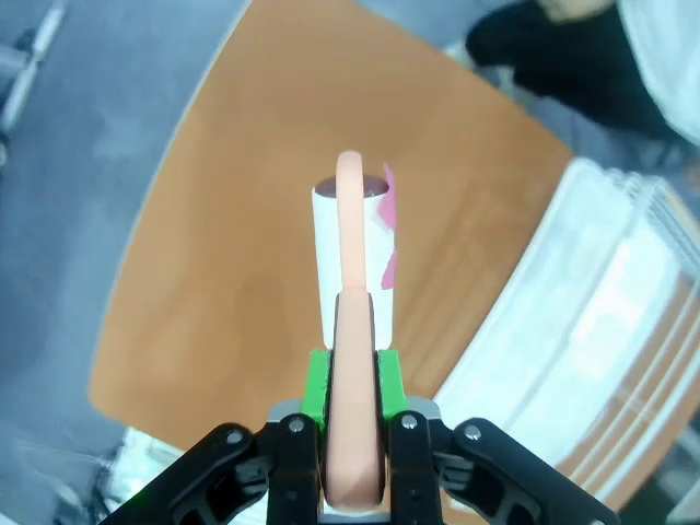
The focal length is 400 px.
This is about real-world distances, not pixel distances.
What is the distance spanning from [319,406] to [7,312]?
1.65 m

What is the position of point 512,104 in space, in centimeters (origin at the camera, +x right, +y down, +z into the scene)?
(19.3, -19.4, 41.3)

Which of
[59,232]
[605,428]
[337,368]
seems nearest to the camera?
[337,368]

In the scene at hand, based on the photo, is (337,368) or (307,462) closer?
(307,462)

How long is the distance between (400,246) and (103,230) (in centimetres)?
108.0

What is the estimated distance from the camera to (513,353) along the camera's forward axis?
1.652 feet

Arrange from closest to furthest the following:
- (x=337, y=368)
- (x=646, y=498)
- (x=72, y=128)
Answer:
(x=337, y=368) < (x=72, y=128) < (x=646, y=498)

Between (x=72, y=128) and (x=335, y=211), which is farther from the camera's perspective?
(x=72, y=128)

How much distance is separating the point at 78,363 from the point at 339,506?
4.980 feet

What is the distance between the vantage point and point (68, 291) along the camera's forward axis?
113.6cm

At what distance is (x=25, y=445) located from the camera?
1.26 metres

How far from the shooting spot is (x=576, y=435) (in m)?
0.58

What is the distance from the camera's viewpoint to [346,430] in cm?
11.3

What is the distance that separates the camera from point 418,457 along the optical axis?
9.3 centimetres

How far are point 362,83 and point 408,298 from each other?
0.808 feet

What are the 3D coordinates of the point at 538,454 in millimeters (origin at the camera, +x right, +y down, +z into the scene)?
(324, 316, 572)

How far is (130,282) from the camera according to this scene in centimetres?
40.7

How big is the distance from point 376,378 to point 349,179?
3.55 inches

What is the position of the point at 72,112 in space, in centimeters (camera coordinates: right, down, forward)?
(-88.6, -50.5, 98.7)

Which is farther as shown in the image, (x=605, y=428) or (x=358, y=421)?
(x=605, y=428)

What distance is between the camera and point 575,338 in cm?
34.4

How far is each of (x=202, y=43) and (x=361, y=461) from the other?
123.8 centimetres

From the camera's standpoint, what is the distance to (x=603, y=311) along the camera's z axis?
33.9cm
